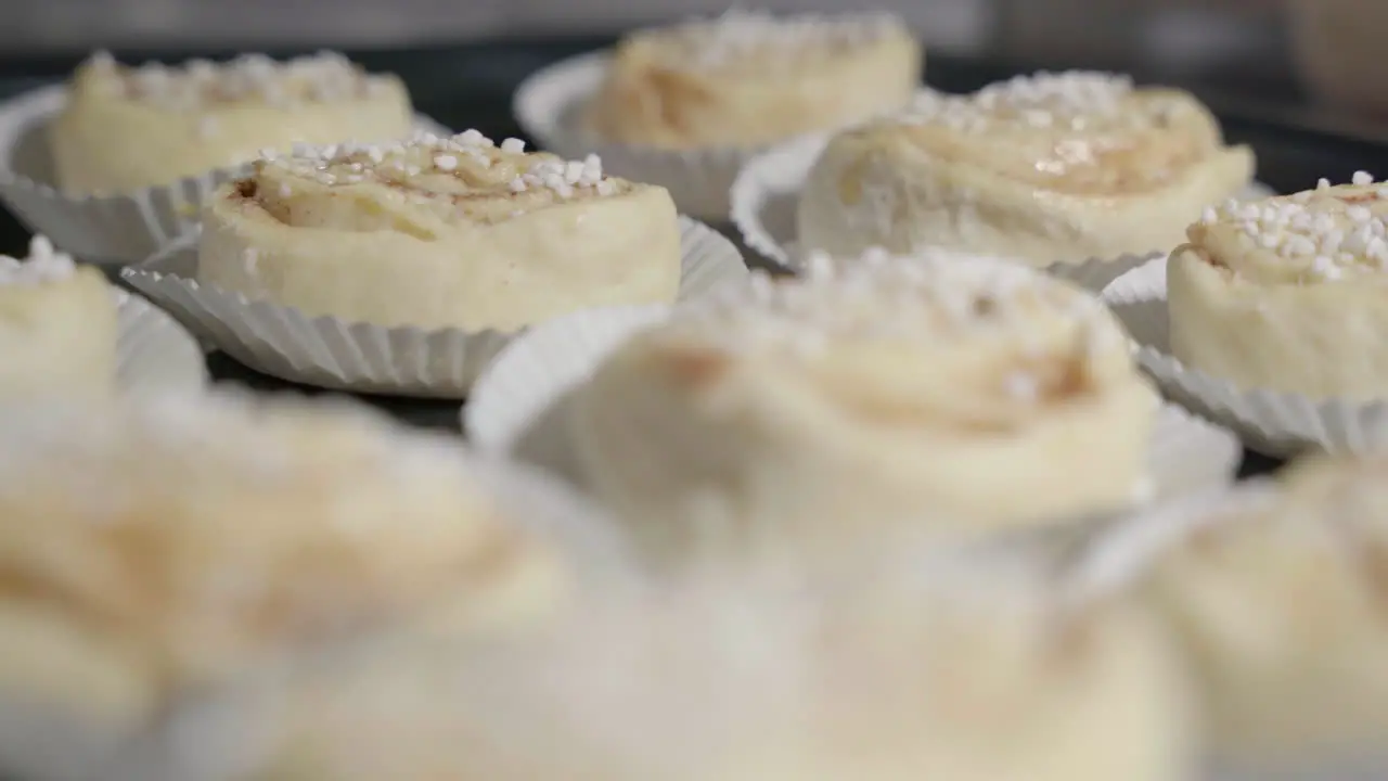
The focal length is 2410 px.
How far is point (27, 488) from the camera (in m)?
0.263
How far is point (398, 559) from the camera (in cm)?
26.3
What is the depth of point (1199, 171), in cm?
44.2
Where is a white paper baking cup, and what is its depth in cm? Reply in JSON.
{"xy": [590, 335], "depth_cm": 35.7}
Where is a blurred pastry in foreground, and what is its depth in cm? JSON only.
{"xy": [868, 408], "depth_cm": 30.4}
